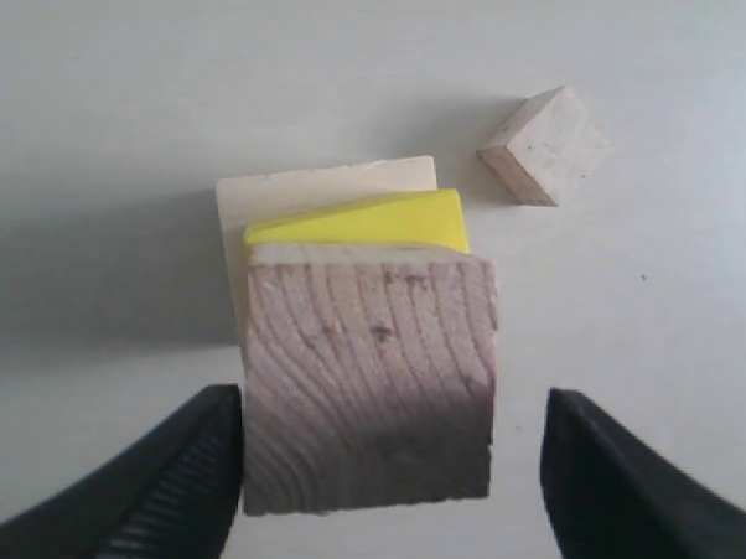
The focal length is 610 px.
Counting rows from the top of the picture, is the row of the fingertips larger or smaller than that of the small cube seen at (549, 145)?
larger

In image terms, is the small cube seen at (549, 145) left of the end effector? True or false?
false

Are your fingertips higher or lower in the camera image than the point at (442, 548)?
higher

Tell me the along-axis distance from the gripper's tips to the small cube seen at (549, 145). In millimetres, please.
177mm

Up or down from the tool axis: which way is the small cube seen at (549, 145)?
up

